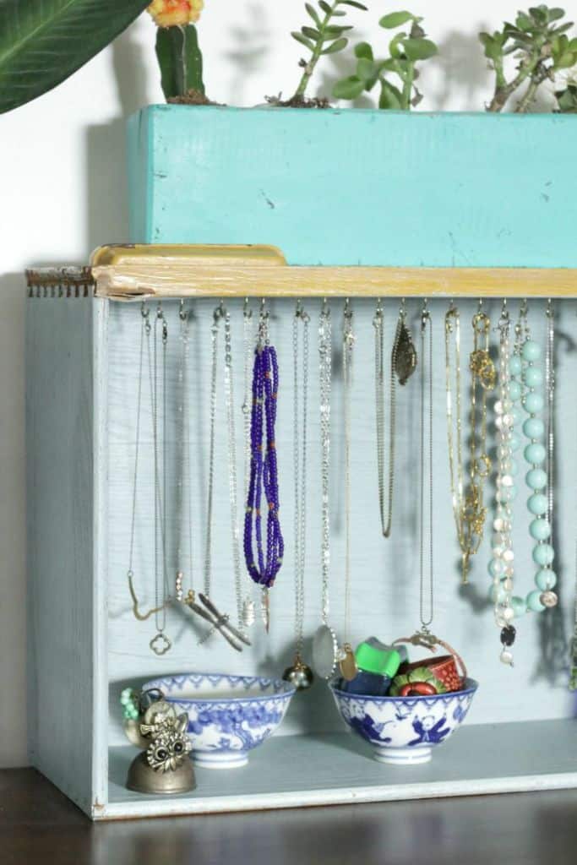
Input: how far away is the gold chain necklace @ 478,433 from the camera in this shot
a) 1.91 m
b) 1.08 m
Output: a) 1.91 m
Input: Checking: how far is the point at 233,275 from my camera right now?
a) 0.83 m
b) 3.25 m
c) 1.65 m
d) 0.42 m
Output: c) 1.65 m
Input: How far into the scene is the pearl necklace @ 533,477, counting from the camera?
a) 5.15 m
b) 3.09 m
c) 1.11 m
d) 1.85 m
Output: d) 1.85 m
